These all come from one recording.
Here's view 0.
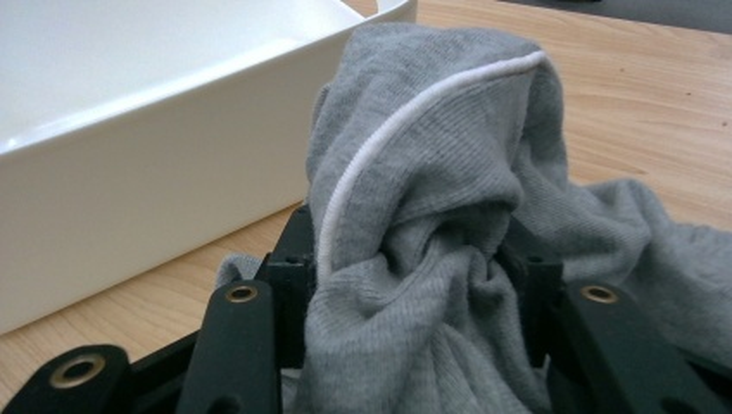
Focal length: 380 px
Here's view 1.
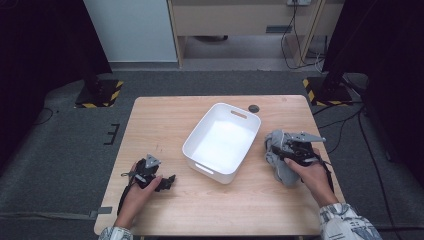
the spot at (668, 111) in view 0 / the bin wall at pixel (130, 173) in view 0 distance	30.4 centimeters
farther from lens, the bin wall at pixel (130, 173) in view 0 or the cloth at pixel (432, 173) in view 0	the bin wall
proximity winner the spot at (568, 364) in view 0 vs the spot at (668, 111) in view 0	the spot at (568, 364) in view 0
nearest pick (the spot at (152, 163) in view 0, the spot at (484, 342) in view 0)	the spot at (484, 342) in view 0
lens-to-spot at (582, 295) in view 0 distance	6.9 centimeters
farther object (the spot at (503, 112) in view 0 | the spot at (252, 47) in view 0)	the spot at (252, 47) in view 0
